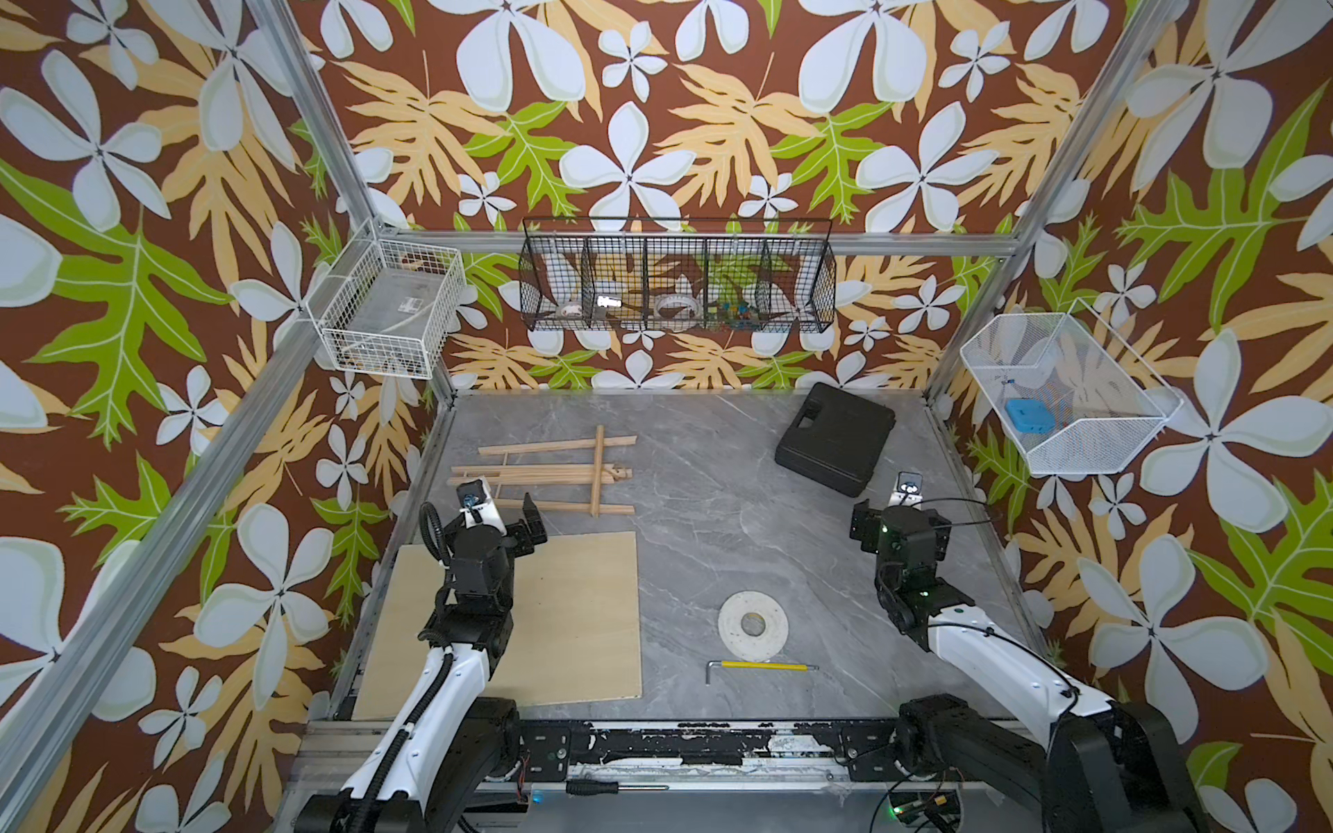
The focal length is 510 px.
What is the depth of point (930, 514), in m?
0.82
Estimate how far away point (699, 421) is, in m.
1.18
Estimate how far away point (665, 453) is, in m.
1.12
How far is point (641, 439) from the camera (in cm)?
114.0
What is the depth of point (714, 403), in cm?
121.0
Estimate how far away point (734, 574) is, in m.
0.94
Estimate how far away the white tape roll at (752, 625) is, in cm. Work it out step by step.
Endpoints: (728, 650), (777, 600)
True size ≈ 12.3 cm
Size in pixels = √((777 - 728)² + (650 - 600)²) = 70 px
Distance from the camera = focal length · true size / size in pixels = 510 · 12.3 / 70 = 89.6 cm
